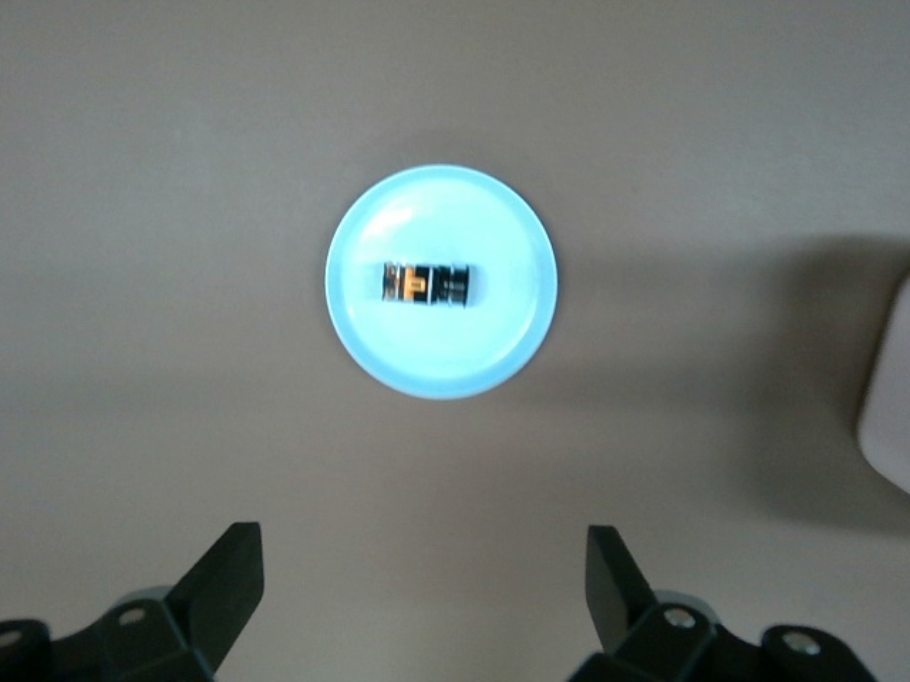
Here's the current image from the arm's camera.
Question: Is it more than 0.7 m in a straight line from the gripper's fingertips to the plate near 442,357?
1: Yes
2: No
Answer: 2

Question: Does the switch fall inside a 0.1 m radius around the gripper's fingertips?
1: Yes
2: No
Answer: 2

